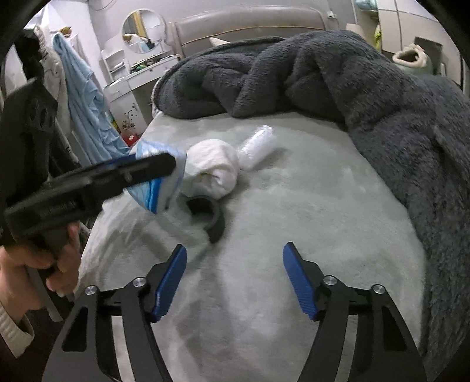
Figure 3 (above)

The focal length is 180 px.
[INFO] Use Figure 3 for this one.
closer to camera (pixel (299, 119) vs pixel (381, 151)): pixel (381, 151)
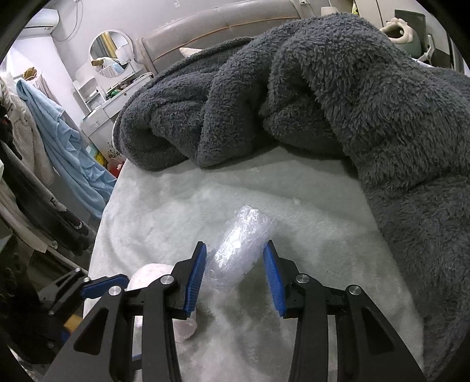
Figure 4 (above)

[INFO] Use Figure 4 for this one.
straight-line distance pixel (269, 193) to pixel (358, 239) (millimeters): 103
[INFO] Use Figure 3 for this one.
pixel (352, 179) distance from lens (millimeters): 164
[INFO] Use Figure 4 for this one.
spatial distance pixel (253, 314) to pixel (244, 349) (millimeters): 31
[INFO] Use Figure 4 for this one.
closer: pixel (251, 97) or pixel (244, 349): pixel (244, 349)
